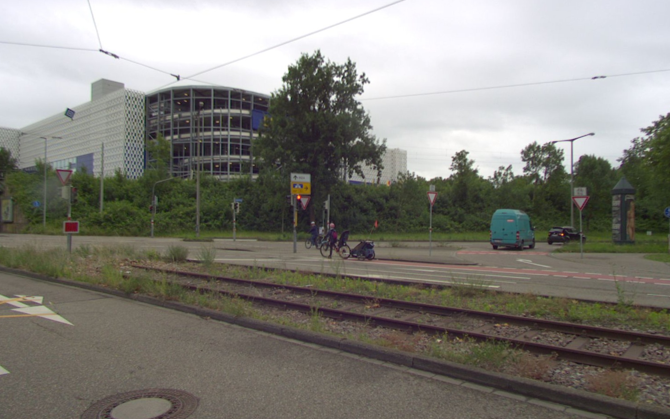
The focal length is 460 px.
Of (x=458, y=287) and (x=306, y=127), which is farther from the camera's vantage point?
(x=306, y=127)

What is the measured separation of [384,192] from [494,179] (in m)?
15.3

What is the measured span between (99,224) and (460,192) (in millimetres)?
46642

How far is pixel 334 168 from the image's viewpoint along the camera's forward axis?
2274 inches

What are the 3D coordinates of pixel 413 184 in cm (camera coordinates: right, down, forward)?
(912, -280, 5397)

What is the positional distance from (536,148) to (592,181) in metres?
10.3

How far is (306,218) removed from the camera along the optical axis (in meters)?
59.1

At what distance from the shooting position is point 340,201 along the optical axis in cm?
6128

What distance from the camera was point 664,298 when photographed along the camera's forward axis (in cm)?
1009

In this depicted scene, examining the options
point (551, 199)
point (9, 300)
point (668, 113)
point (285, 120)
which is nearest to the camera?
point (9, 300)

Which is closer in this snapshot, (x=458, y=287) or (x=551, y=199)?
(x=458, y=287)

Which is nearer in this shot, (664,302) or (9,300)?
(9,300)

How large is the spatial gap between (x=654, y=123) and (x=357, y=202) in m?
32.8

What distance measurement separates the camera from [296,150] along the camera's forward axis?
5278cm

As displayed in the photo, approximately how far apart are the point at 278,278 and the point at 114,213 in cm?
4221

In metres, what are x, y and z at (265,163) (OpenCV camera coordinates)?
(-9.41, -5.95, 61.87)

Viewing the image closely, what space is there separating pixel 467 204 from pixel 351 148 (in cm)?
2006

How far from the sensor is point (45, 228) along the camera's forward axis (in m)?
49.1

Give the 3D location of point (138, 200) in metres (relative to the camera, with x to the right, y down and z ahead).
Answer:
(-23.05, -0.96, 53.64)

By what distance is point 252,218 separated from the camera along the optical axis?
178ft

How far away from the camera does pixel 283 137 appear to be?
2042 inches

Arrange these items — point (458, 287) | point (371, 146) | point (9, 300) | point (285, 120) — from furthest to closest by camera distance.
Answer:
1. point (371, 146)
2. point (285, 120)
3. point (458, 287)
4. point (9, 300)

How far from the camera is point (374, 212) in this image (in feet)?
203
